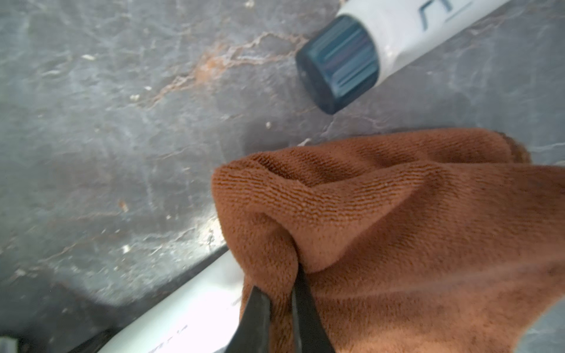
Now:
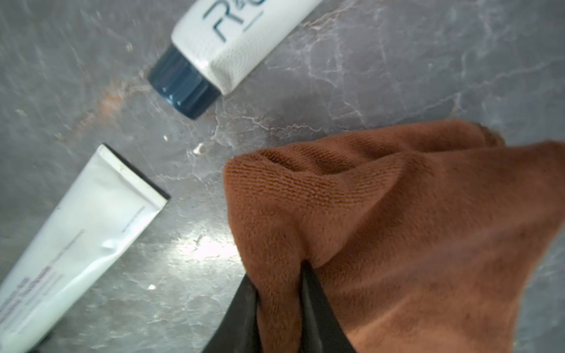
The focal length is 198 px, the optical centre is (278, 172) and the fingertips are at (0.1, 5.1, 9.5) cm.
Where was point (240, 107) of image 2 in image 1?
[363, 106]
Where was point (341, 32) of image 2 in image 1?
[498, 43]
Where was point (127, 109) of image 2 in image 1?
[230, 81]
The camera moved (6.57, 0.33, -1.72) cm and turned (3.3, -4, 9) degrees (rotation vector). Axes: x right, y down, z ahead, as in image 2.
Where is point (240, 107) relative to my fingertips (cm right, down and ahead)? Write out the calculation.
Same point in image 1: (363, 106)
Lens distortion: small
Without the rotation = (363, 106) rotated by (-3.3, 4, -9) degrees = (367, 103)
Shift in x = 367 − 240 = 127 px
Pixels from centre = 367 − 278 = 89 px
Depth = (focal length × move right − pixels from centre × move ahead) ÷ shift = (198 × 6.57 − 89 × (-1.72)) ÷ 127 = (1300.86 − (-153.08)) ÷ 127 = 1453.94 ÷ 127 = 11.4 cm
Right of the camera ≈ -2.2 cm
Down from the camera ≈ -3.5 cm
Offset = (right, down, depth) − fingertips = (-2.2, -3.5, 11.4) − (0.1, 5.1, 9.5) = (-2.3, -8.6, 1.9) cm
Between the fingers? no
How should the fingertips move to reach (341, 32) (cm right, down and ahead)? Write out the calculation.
Same point in image 1: (498, 43)
Lens distortion: small
Without the rotation = (498, 43) rotated by (-3.3, 4, -9) degrees = (497, 15)
Shift in x = 497 − 341 = 156 px
Pixels from centre = 497 − 278 = 219 px
Depth = (focal length × move right − pixels from centre × move ahead) ÷ shift = (198 × 6.57 − 219 × (-1.72)) ÷ 156 = (1300.86 − (-376.68)) ÷ 156 = 1677.54 ÷ 156 = 10.8 cm
Right of the camera ≈ 3.4 cm
Down from the camera ≈ -7.1 cm
Offset = (right, down, depth) − fingertips = (3.4, -7.1, 10.8) − (0.1, 5.1, 9.5) = (3.3, -12.2, 1.3) cm
Between the fingers? no
